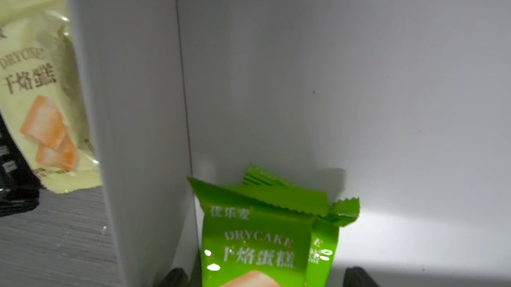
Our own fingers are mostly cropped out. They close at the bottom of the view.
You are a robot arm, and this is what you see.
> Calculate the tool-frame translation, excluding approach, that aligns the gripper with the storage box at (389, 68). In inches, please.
The gripper should go 2.0 in right and 2.8 in up.
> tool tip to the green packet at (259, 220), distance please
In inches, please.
About 1.0 in.
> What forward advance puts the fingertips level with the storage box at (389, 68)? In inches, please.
1.5 in.
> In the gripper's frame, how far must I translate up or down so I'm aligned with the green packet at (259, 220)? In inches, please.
You'd move 0.9 in up.
